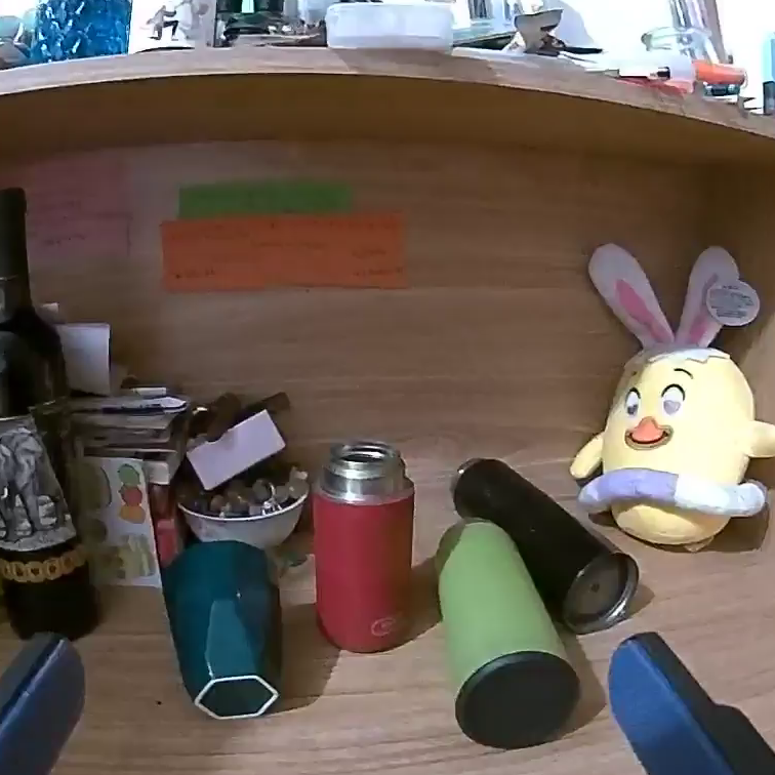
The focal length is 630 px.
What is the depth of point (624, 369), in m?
0.550
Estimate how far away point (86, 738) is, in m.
0.308
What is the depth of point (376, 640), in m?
0.392
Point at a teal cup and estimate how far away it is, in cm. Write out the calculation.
Position in the image: (223, 613)
Edge pixels: (172, 639), (280, 621)
Apparent size = √((280 - 172)² + (639 - 621)²) = 109 px
Real size ≈ 6.3 cm
Depth = focal length · real size / apparent size = 630 · 6.3 / 109 = 36.4 cm
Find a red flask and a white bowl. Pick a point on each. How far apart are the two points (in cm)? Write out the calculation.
Red flask: at (366, 493), depth ≈ 36.6 cm
White bowl: at (281, 521), depth ≈ 49.1 cm
Gap across the image ≈ 6.9 cm
Depth gap = 49.1 - 36.6 = 12.5 cm
Total distance = √(gap across the image² + depth gap²) = √(6.9² + 12.5²) = 14.3 cm
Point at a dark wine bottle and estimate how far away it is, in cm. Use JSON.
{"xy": [13, 368], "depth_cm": 33.4}
